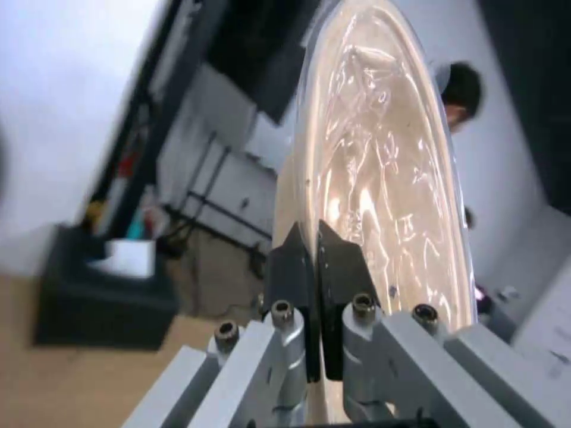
Estimate the camera's range to point 191,329. In cm, please.
Answer: 65.3
point 26,87 or the bowl at pixel 380,167 nearer to camera
Answer: bowl at pixel 380,167
Need depth of point 71,328 from the camera. In cm, please.
Answer: 44.0
